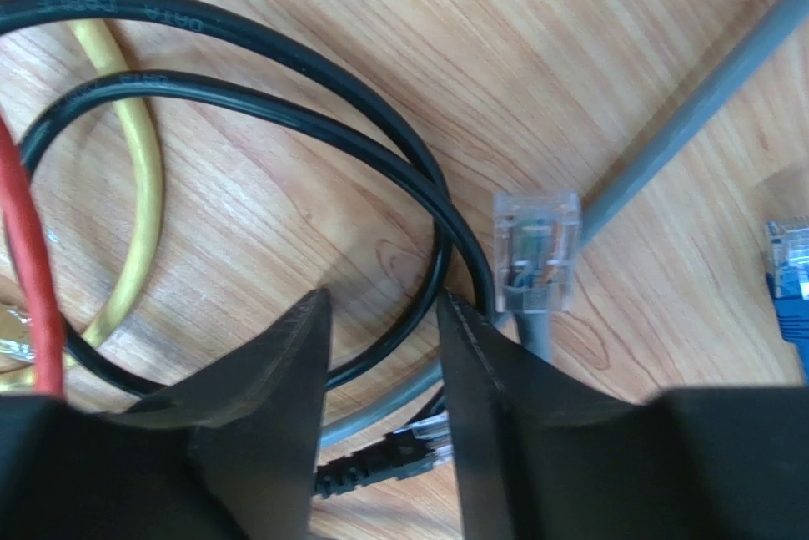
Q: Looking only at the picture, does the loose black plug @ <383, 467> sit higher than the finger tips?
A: nope
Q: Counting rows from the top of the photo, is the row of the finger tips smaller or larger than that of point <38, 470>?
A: smaller
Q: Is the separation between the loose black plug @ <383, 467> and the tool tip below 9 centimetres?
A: yep
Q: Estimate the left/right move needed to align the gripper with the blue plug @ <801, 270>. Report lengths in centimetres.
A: right: 10.0 centimetres
